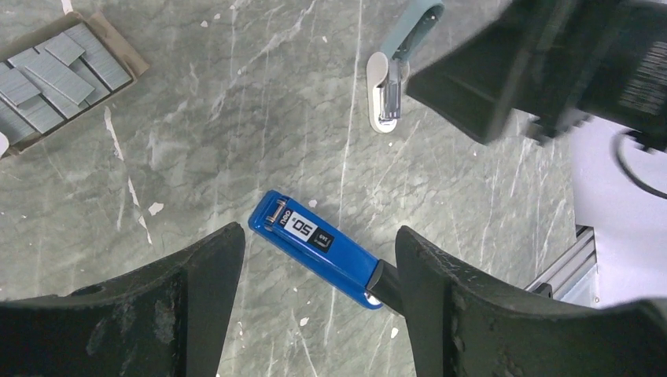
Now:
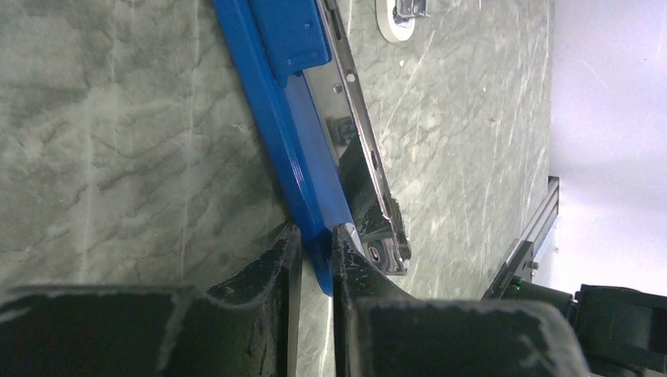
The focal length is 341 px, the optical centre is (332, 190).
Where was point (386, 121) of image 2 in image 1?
[378, 181]
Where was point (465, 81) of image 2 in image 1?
[452, 150]
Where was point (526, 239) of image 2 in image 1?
[546, 281]
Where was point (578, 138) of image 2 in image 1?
[607, 191]
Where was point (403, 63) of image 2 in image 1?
[391, 144]
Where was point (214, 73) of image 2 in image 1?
[270, 161]
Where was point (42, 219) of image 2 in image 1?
[197, 224]
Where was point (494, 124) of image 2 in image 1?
[489, 180]
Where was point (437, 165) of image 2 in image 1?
[426, 210]
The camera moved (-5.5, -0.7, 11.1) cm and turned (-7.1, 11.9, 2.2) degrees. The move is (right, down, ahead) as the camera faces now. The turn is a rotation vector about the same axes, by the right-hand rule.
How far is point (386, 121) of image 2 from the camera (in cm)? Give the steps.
Same point in image 1: (378, 181)
Lens distortion: small
With the camera's turn undone = (378, 181) rotated by (7.1, -11.9, -2.2) degrees = (306, 138)
Disparity in x = 306 - 386 = -80 px
Pixels from centre = 306 - 332 = -26 px
Depth = (focal length * move right - pixels from centre * move ahead) / disparity = (341 * (-5.5) - (-26) * 11.1) / (-80) = (-1875.5 - (-288.6)) / (-80) = -1586.9 / (-80) = 19.8 cm
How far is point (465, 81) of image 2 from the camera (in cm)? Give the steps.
Same point in image 1: (452, 150)
Lens distortion: small
With the camera's turn undone = (452, 150) rotated by (7.1, -11.9, -2.2) degrees = (376, 106)
Disparity in x = 376 - 465 = -89 px
Pixels from centre = 376 - 332 = 44 px
Depth = (focal length * move right - pixels from centre * move ahead) / disparity = (341 * (-5.5) - 44 * 11.1) / (-89) = (-1875.5 - 488.4) / (-89) = -2363.9 / (-89) = 26.6 cm
